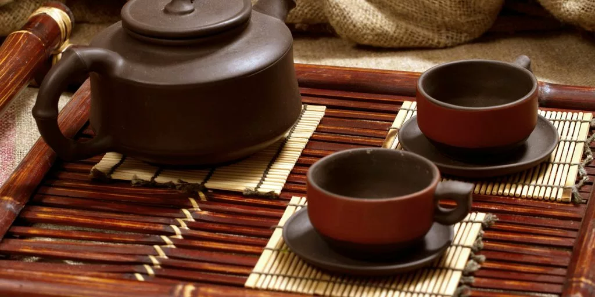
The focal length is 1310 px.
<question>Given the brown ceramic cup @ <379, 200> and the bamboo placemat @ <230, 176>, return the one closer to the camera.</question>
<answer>Weighing the brown ceramic cup @ <379, 200> against the bamboo placemat @ <230, 176> for camera distance, the nearer is the brown ceramic cup.</answer>
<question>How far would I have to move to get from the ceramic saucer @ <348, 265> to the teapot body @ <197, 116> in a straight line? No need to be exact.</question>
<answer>Taking depth into account, the ceramic saucer @ <348, 265> and the teapot body @ <197, 116> are 6 inches apart.</answer>
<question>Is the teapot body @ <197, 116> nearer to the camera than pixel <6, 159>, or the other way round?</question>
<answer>In the depth comparison of pixel <6, 159> and the teapot body @ <197, 116>, the closer one is the teapot body @ <197, 116>.</answer>
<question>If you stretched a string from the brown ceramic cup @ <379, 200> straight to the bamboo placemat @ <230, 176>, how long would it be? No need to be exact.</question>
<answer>The brown ceramic cup @ <379, 200> and the bamboo placemat @ <230, 176> sit about 7 inches from each other.</answer>
